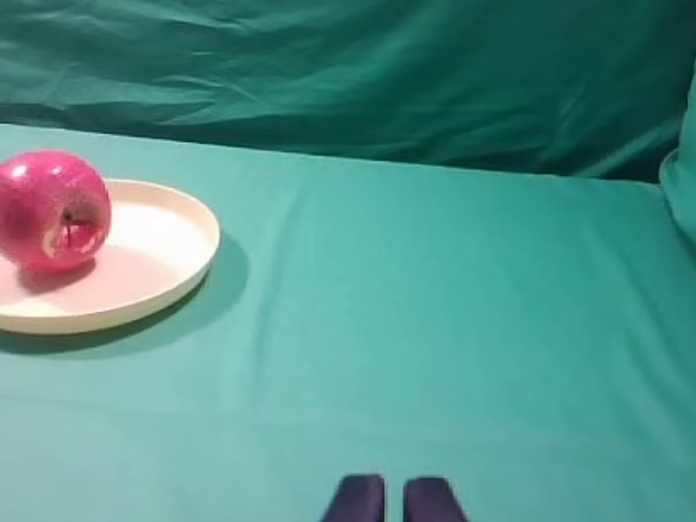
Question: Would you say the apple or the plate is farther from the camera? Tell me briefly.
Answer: The plate.

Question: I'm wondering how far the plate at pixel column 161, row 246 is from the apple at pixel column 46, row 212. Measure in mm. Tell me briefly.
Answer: Looks like 98 mm.

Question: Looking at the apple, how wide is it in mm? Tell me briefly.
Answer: The apple: about 81 mm.

